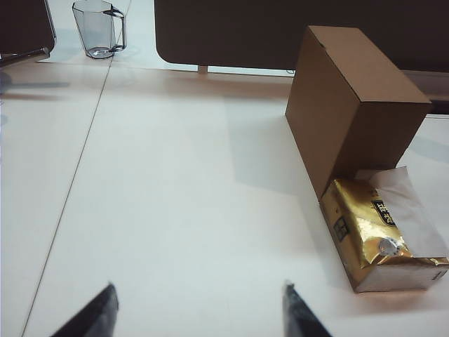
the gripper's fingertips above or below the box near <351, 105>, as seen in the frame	Below.
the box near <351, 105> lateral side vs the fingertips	Right.
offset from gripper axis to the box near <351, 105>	15.2 centimeters right, 4.0 centimeters down.
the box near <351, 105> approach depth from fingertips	31.1 centimeters.
